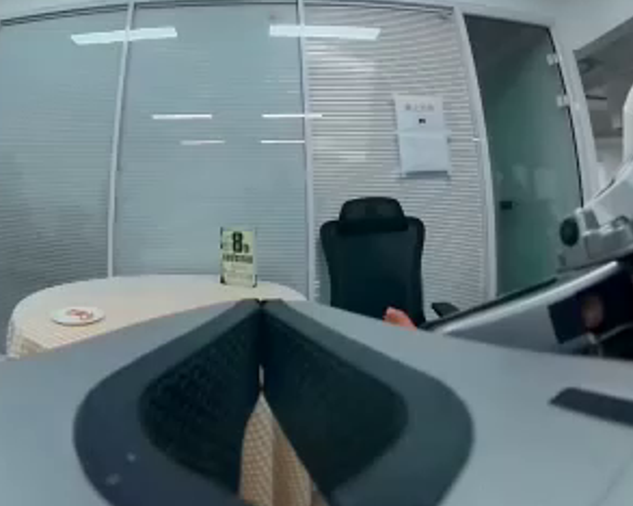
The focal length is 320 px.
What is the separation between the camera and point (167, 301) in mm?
1120

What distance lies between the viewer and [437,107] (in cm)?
181.5

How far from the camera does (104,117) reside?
1.485 meters

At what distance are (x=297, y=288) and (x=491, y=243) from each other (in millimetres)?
1190

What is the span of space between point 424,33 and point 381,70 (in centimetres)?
44.0

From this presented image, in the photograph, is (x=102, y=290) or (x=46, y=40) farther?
(x=46, y=40)

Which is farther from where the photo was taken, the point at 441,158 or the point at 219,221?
the point at 441,158

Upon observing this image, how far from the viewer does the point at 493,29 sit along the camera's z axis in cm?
189.0

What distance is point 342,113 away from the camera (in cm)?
172.8

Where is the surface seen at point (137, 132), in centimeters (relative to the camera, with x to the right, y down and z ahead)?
(-99.1, -62.3, 153.6)

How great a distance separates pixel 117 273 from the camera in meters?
1.629

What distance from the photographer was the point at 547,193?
2107 millimetres

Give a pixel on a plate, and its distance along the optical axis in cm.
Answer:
(76,314), 84.0 cm

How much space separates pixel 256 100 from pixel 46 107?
4.331 feet

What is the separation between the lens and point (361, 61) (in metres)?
1.709

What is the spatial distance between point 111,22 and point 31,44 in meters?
0.611

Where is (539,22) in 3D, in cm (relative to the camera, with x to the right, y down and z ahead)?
(178.6, -154.1, 187.9)
